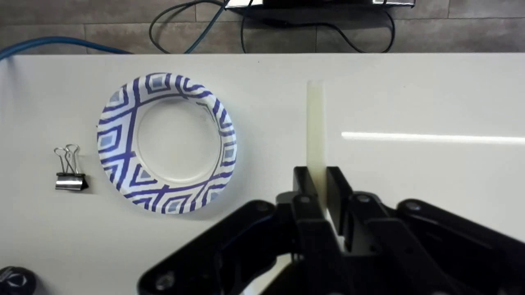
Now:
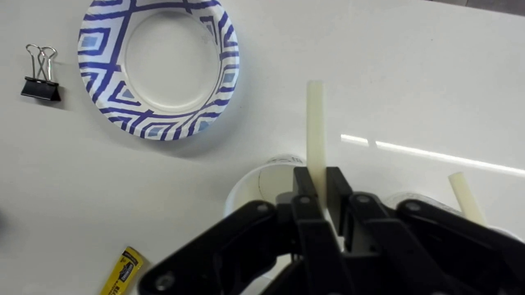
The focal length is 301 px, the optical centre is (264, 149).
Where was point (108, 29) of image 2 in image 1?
[120, 126]
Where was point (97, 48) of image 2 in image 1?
[113, 144]
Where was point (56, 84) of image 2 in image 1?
[83, 175]
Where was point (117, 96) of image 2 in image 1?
[136, 180]
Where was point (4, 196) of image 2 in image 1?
[53, 274]
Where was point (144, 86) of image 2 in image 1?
[157, 165]
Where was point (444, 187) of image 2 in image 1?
hidden
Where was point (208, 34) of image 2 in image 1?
[205, 113]
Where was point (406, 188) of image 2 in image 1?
hidden
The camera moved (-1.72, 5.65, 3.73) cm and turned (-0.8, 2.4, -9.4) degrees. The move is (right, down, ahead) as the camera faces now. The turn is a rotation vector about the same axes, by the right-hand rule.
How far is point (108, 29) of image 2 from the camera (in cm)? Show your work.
Same point in image 1: (120, 126)
Lens distortion: small
With the camera's turn undone = (120, 126) rotated by (0.8, -2.4, 9.4) degrees = (110, 96)
Disparity in y = 96 − 29 = 67 px
Pixels from centre = 96 − 149 = -53 px
Depth = (focal length × move down − pixels from centre × move ahead) / disparity = (301 × 5.65 − (-53) × 3.73) / 67 = (1700.65 − (-197.69)) / 67 = 1898.34 / 67 = 28.3 cm
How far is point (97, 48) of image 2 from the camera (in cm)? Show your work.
Same point in image 1: (113, 144)
Lens distortion: small
With the camera's turn undone = (113, 144) rotated by (0.8, -2.4, 9.4) degrees = (100, 113)
Disparity in y = 113 − 48 = 65 px
Pixels from centre = 113 − 149 = -36 px
Depth = (focal length × move down − pixels from centre × move ahead) / disparity = (301 × 5.65 − (-36) × 3.73) / 65 = (1700.65 − (-134.28)) / 65 = 1834.93 / 65 = 28.2 cm
